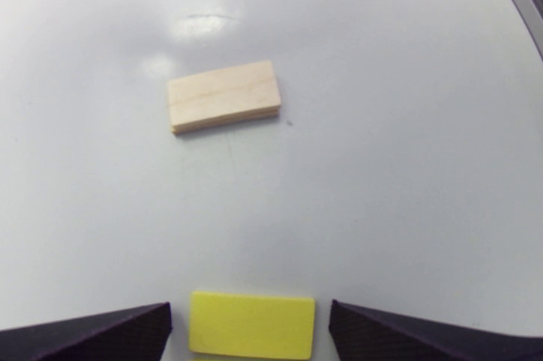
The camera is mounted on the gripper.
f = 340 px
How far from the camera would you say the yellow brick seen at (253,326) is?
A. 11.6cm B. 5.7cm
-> A. 11.6cm
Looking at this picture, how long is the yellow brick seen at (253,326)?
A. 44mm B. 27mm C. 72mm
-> A. 44mm
